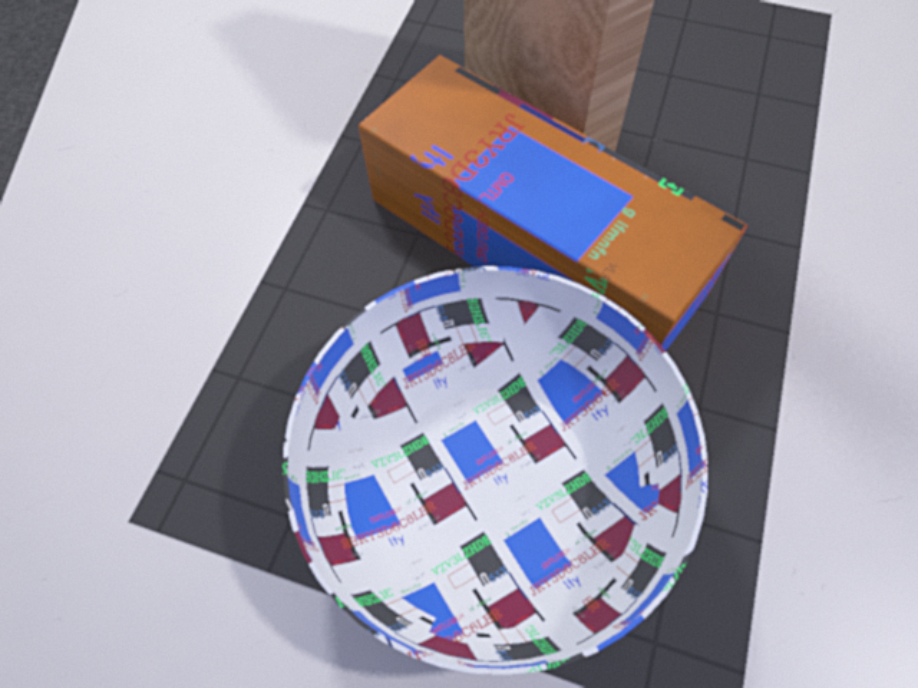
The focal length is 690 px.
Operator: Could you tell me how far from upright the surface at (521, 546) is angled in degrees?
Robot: 90
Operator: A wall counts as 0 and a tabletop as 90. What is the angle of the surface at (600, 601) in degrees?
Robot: 38
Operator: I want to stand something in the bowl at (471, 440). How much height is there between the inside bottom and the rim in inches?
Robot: 2
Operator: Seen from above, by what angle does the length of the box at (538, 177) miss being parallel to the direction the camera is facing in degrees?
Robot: 49
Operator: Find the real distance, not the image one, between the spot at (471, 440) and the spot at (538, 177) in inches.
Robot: 5
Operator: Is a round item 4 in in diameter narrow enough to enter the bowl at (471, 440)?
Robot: yes
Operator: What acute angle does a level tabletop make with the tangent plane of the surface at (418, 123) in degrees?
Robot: 0
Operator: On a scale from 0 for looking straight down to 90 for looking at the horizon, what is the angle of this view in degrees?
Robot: 27
